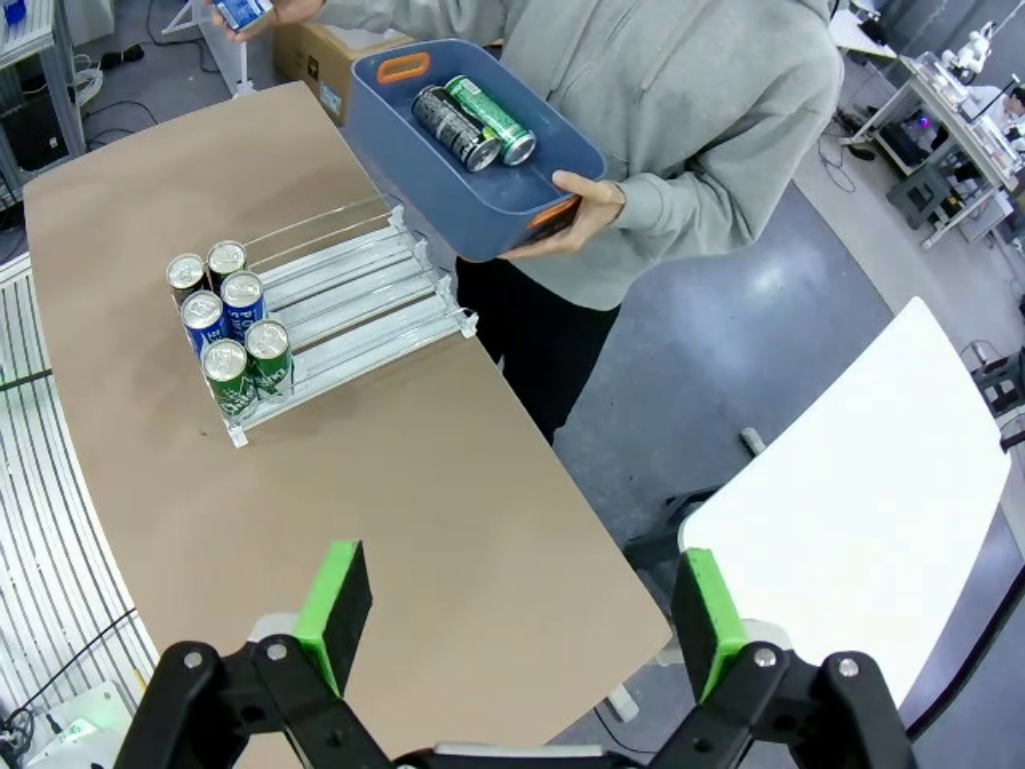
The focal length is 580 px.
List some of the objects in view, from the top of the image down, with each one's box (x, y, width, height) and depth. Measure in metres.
white table: [162, 0, 91, 96], 1.766 m
white table: [830, 10, 67, 49], 2.345 m
cardboard box: [274, 24, 138, 101], 1.857 m
white table: [841, 56, 176, 194], 2.798 m
green can: [445, 75, 92, 92], 0.629 m
black can: [413, 87, 90, 86], 0.607 m
black can: [207, 240, 40, 56], 0.648 m
black can: [167, 253, 41, 55], 0.623 m
white table: [0, 253, 159, 463], 0.640 m
white table: [679, 298, 332, 405], 0.932 m
green can: [245, 319, 50, 80], 0.605 m
green can: [202, 340, 56, 83], 0.582 m

